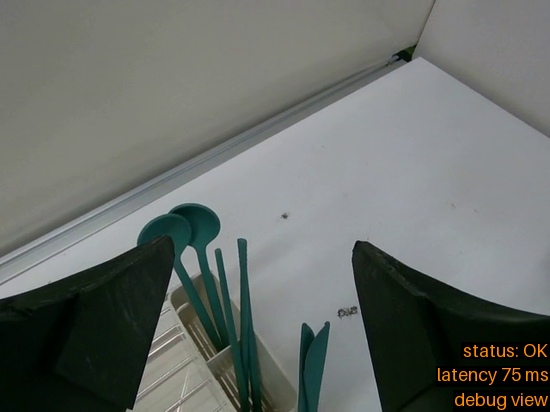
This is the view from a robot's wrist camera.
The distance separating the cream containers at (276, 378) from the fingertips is sixteen centimetres.
